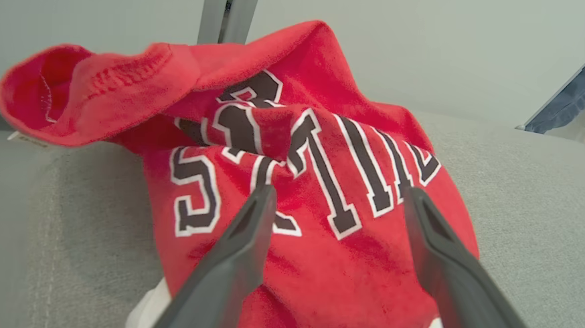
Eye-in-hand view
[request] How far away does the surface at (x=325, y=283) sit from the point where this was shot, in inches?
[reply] 5 in
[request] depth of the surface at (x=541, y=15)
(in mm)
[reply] 693 mm
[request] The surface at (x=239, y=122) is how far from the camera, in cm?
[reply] 15 cm
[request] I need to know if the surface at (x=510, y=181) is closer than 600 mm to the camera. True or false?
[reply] true
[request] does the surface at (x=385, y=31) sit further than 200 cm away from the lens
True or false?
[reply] false
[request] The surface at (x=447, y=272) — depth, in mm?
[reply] 73 mm
